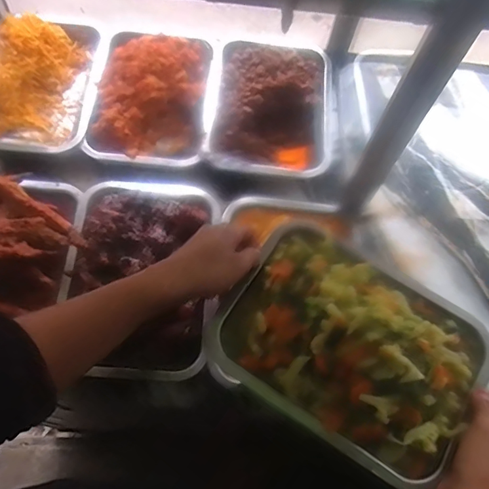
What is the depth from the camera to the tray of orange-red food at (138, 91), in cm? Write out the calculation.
Edges: (156, 34), (142, 164)
Real size across the line of sight ≈ 19.6 cm
Size in pixels = √((156 - 142)² + (164 - 34)²) = 131 px
Focal length ≈ 470 px
Depth = focal length · real size / size in pixels = 470 · 19.6 / 131 = 70.3 cm
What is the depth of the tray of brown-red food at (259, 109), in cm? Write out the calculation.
Edges: (265, 42), (265, 176)
Real size across the line of sight ≈ 20.5 cm
Size in pixels = 176 - 42 = 134 px
Depth = focal length · real size / size in pixels = 470 · 20.5 / 134 = 71.9 cm
